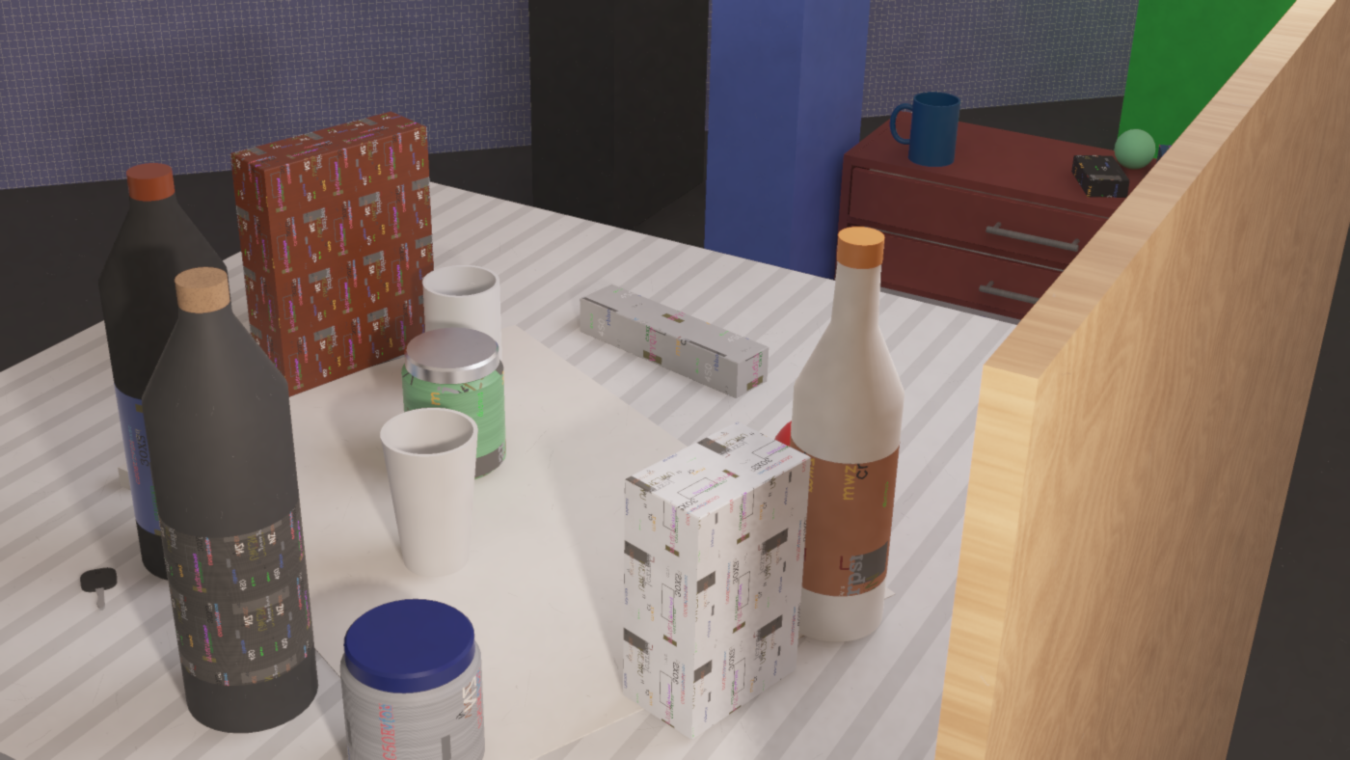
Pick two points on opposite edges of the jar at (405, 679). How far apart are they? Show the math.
True size ≈ 8.6 cm
Edges: (340, 679), (481, 679)
Size in the image = 481 − 340 = 141 px
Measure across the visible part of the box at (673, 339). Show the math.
True size ≈ 5.4 cm
Edges: (663, 367), (684, 314)
Size in the image = √((684 − 663)² + (367 − 314)²) = 57 px
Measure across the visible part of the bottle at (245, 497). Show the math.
True size ≈ 8.6 cm
Edges: (157, 507), (298, 492)
Size in the image = √((298 − 157)² + (507 − 492)²) = 142 px
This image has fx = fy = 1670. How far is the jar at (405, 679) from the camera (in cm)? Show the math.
Depth = focal length × true size / size in the image = 1670 × 8.6 / 141 = 101.9 cm
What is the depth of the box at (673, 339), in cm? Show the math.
Depth = focal length × true size / size in the image = 1670 × 5.4 / 57 = 158.2 cm
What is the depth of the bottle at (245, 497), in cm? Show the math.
Depth = focal length × true size / size in the image = 1670 × 8.6 / 142 = 101.1 cm
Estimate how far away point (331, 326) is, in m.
1.502
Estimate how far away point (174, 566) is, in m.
1.052
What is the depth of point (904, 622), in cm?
122.3
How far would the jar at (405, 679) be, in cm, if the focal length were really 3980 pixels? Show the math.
Depth = focal length × true size / size in the image = 3980 × 8.6 / 141 = 242.8 cm
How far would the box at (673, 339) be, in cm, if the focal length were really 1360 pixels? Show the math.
Depth = focal length × true size / size in the image = 1360 × 5.4 / 57 = 128.8 cm
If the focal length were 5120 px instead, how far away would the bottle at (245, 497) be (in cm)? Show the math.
Depth = focal length × true size / size in the image = 5120 × 8.6 / 142 = 310.1 cm
